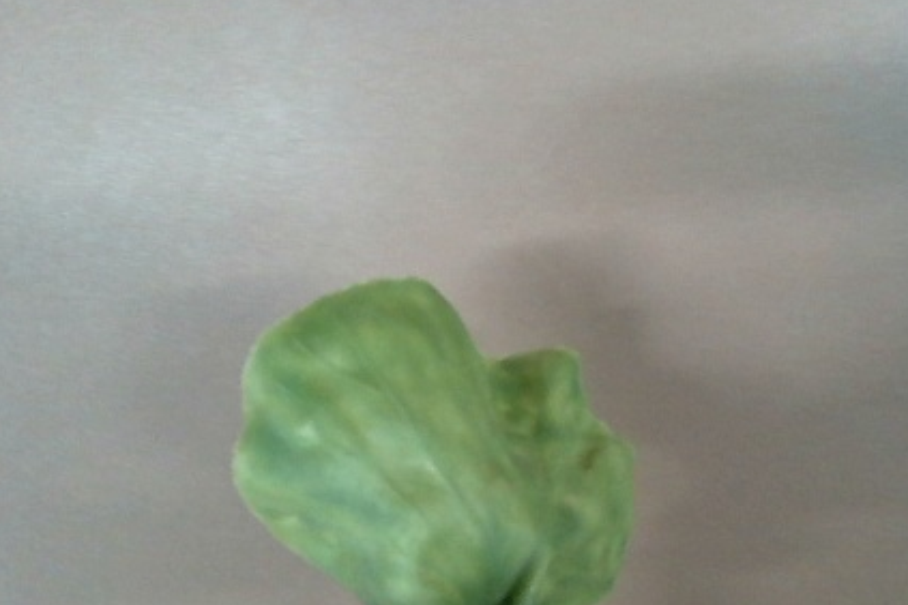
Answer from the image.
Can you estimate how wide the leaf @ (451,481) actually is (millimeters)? 56 millimeters
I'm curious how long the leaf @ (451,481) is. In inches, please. 3.2 inches
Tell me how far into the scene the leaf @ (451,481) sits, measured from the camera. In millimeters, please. 136 millimeters
